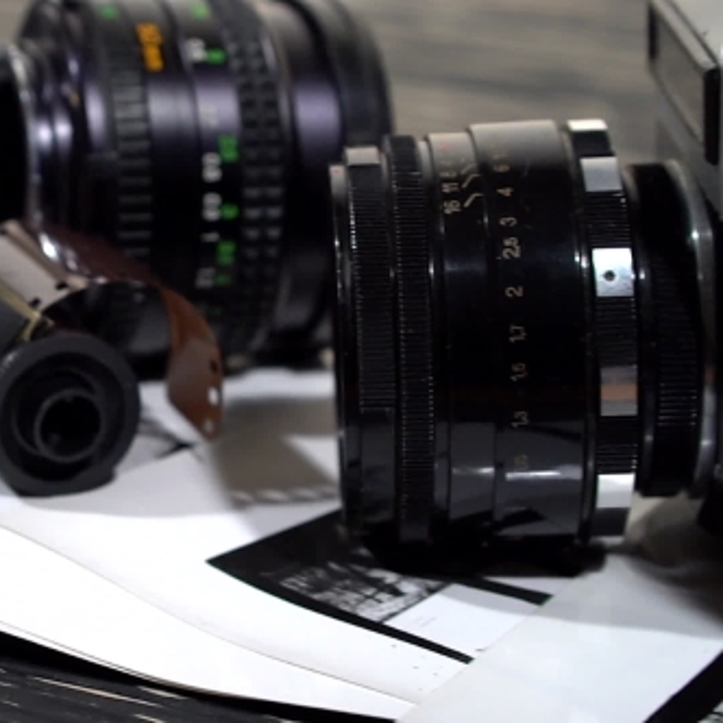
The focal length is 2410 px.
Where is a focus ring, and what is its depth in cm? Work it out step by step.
Location: (414, 340)
Endpoints: (410, 140), (419, 541)
Size in the image = √((419 − 410)² + (541 − 140)²) = 401 px
True size ≈ 5.6 cm
Depth = focal length × true size / size in the image = 2410 × 5.6 / 401 = 33.7 cm
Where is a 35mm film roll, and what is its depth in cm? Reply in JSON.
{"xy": [42, 353], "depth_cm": 36.6}
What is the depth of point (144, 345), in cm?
40.4
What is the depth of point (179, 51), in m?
0.40
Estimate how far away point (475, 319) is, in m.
0.33
